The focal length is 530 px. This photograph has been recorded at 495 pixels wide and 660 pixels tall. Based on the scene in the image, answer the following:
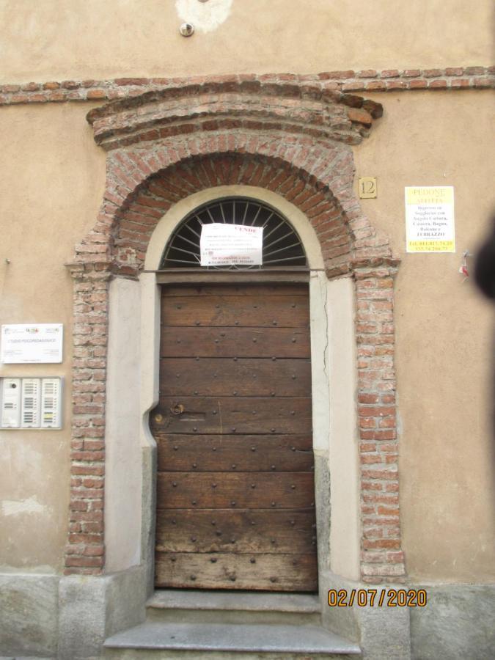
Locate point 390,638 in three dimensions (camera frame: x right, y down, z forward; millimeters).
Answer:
(974, 2099, 3588)

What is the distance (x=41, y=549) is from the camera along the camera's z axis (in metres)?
3.94

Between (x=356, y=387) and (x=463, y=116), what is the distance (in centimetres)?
226

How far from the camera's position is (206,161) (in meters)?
4.25

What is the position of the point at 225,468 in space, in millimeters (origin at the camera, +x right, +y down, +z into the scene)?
(-178, 1119, 4266)

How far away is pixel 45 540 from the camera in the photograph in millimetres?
3945

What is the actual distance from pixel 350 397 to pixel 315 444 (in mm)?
504

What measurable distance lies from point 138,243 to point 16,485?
211 centimetres

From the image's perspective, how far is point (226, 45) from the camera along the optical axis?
427cm

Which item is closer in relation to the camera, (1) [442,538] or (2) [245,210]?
(1) [442,538]

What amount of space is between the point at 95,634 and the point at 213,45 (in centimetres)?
457

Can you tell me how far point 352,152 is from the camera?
4.09 meters

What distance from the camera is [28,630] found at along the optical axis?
12.5 ft

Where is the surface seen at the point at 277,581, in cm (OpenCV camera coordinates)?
(24, 198, 414)

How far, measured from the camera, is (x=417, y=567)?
375 cm

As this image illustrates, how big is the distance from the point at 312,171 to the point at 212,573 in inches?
128

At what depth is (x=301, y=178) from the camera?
13.8 ft

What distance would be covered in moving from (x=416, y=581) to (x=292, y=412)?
150 cm

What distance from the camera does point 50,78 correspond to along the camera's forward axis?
14.1ft
